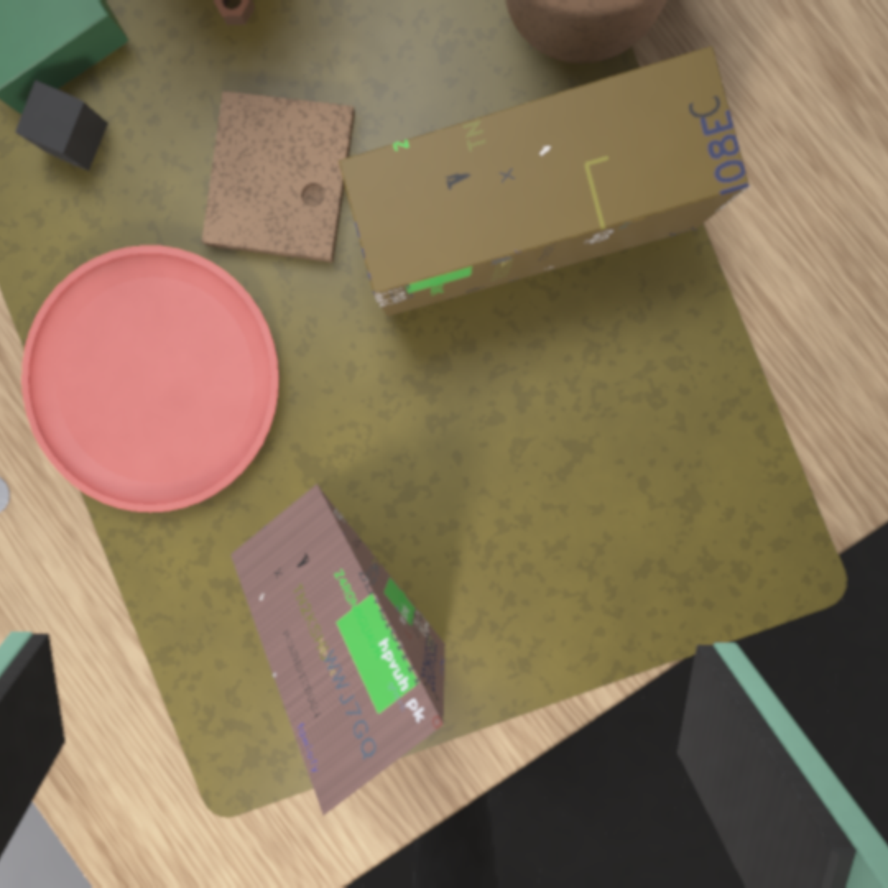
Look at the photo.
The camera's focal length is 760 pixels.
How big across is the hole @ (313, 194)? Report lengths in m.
0.014

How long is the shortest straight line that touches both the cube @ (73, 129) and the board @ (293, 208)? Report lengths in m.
0.070

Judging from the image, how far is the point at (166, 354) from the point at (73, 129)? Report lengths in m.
0.134

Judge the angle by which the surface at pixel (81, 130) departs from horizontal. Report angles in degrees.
89

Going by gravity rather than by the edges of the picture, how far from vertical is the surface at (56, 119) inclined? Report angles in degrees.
90

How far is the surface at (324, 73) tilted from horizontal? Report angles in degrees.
0

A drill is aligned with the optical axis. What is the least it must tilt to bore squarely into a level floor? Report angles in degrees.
2

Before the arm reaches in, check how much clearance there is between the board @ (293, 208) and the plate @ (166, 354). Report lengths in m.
0.009

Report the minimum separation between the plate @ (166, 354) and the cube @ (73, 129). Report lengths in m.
0.055

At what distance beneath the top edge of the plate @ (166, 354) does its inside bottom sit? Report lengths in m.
0.009

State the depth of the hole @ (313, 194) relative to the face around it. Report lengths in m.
0.005

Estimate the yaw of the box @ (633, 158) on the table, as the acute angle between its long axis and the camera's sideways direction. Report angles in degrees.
15

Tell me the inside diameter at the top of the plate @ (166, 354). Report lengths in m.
0.147

